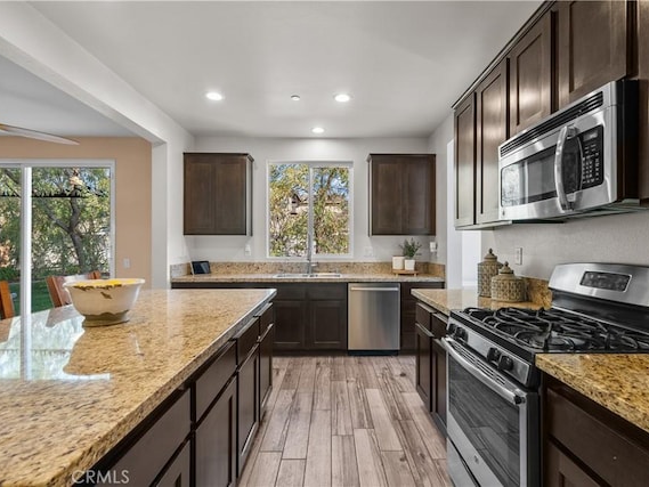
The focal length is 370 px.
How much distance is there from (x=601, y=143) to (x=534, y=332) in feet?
2.44

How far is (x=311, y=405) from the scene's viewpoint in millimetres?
2837

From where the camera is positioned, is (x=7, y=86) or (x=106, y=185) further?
(x=106, y=185)

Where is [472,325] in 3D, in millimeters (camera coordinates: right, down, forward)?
(679, 375, 1655)

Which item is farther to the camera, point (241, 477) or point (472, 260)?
point (472, 260)

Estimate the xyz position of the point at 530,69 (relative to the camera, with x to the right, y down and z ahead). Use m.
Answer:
(1.05, -0.89, 1.83)

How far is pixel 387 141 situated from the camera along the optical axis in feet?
15.3

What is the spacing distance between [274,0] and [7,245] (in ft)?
15.3

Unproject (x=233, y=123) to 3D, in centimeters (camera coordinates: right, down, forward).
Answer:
(-102, -134, 414)

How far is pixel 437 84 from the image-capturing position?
9.99 ft

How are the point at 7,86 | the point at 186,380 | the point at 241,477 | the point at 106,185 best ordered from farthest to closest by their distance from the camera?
the point at 106,185 > the point at 7,86 > the point at 241,477 > the point at 186,380

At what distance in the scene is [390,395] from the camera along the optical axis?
9.86 ft

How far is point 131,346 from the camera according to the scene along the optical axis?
1.22m

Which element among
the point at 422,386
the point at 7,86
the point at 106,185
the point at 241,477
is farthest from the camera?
the point at 106,185

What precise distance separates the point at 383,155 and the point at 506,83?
7.50 feet

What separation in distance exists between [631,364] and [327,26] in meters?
2.24

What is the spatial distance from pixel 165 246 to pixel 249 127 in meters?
1.62

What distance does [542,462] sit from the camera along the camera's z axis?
45.7 inches

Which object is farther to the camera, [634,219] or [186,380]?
[634,219]

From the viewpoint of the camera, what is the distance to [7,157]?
15.3 ft

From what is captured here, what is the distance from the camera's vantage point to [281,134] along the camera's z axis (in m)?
4.50

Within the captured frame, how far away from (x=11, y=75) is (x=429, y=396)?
13.3 ft

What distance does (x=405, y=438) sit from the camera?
234cm
